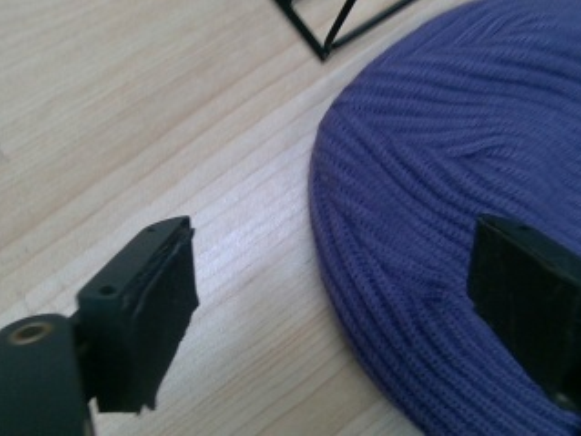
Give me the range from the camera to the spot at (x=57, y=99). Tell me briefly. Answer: Approximately 17.8 cm.
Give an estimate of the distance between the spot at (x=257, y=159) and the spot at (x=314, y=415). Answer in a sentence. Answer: I'd say 10.6 cm.
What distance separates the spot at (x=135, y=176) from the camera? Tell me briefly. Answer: 17.1 cm, roughly.
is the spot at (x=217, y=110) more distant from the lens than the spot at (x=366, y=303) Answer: Yes.
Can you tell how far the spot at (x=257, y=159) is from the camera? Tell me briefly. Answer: About 17.2 cm.
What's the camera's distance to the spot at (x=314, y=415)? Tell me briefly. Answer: Maybe 15.4 cm.
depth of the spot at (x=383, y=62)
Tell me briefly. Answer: 15.9 cm or so.
